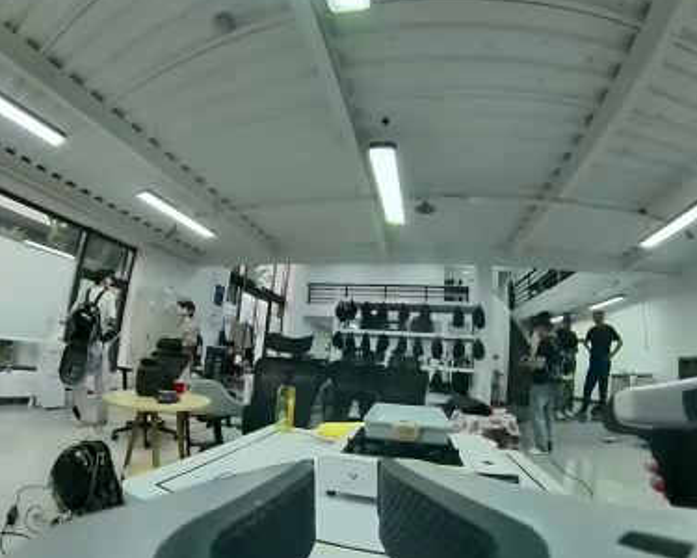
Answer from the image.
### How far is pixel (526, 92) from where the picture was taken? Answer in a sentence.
Relative to the camera, pixel (526, 92) sits at a depth of 162.5 cm.

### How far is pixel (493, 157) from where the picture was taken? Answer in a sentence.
Relative to the camera, pixel (493, 157) sits at a depth of 233.4 cm.

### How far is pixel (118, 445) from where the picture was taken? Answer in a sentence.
Relative to the camera, pixel (118, 445) sits at a depth of 182.2 cm.

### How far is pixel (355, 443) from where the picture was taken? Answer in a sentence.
Relative to the camera, pixel (355, 443) sits at a depth of 44.4 cm.

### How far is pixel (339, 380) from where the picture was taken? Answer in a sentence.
Relative to the camera, pixel (339, 380) sits at a depth of 240.0 cm.

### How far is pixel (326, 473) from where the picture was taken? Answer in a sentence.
Relative to the camera, pixel (326, 473) sits at a depth of 39.7 cm.

